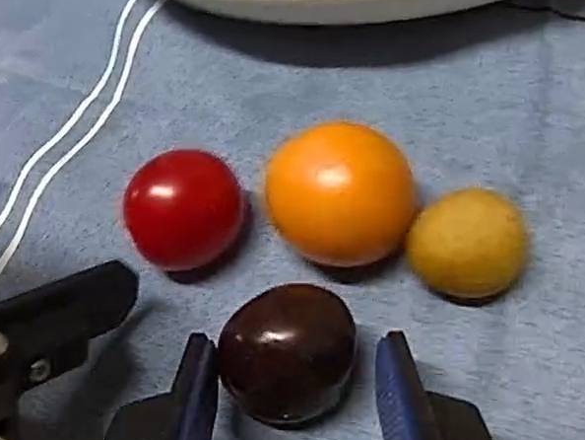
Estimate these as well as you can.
Operator: What's the actual width across the yellow fruit at [469, 237]?
Robot: It measures about 28 mm.
Operator: Quick check: width of the orange fruit at [338, 188]?
Robot: It measures about 34 mm.
